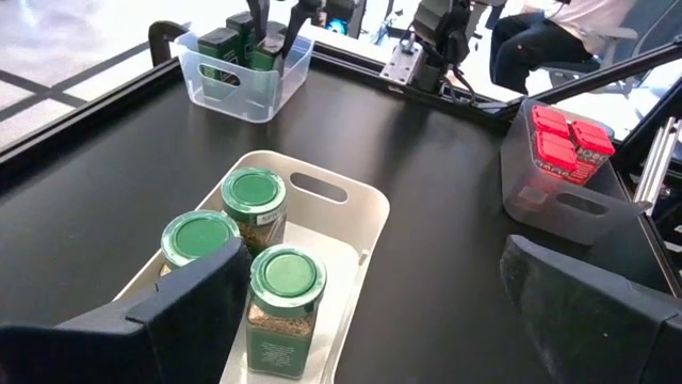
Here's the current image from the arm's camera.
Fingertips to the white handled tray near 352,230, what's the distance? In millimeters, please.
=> 233 millimeters
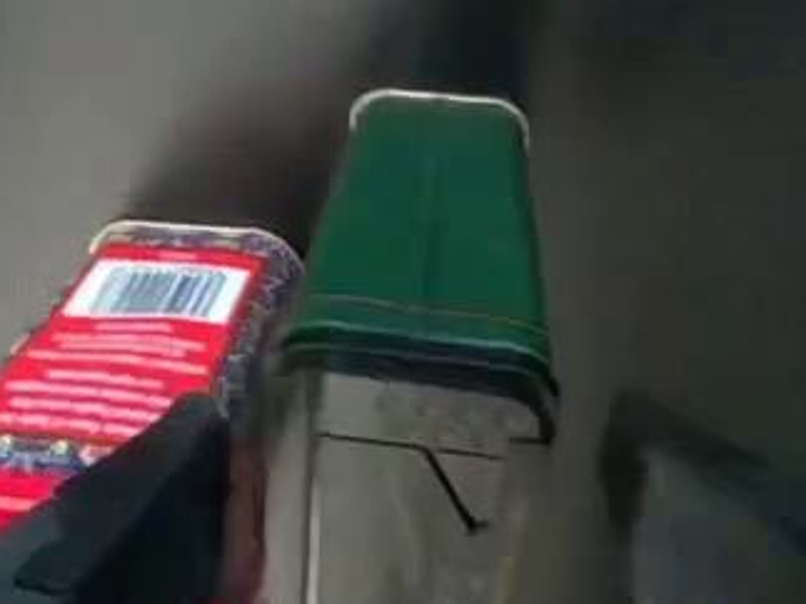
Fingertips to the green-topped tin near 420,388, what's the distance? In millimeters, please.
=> 24 millimeters
